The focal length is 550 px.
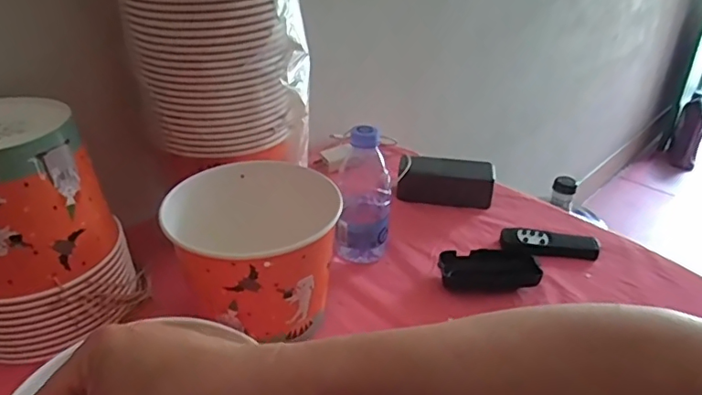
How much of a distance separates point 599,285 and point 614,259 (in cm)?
5.2

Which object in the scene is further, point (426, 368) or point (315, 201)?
point (315, 201)

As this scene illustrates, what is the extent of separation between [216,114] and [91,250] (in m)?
0.180

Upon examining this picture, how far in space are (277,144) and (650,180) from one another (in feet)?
6.547

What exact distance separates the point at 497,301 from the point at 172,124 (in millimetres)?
392

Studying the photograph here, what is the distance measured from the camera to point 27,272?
472 millimetres

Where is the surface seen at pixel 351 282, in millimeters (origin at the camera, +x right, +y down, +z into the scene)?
(1, 95, 608)

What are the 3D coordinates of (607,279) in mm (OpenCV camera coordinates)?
(292, 93, 624)

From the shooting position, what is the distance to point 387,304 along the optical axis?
1.928ft

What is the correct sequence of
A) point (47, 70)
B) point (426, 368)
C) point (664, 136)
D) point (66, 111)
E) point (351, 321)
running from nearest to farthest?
point (426, 368) < point (66, 111) < point (351, 321) < point (47, 70) < point (664, 136)

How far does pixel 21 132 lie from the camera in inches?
19.11

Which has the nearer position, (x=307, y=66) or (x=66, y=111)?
(x=66, y=111)

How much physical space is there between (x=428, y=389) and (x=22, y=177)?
369 mm

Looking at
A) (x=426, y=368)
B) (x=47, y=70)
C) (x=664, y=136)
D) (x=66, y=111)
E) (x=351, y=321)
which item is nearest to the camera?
(x=426, y=368)

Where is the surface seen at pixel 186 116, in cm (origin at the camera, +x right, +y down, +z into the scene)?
(-17.1, -8.4, 56.8)

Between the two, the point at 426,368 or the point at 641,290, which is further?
the point at 641,290

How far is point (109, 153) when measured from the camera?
787 millimetres

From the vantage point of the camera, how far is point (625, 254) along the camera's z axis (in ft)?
2.134

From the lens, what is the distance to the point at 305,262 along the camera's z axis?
0.475 metres

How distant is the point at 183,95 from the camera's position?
561 millimetres

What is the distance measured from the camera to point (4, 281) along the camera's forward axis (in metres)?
0.469

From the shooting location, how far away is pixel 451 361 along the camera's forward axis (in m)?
0.284

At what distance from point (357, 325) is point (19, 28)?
57.0cm
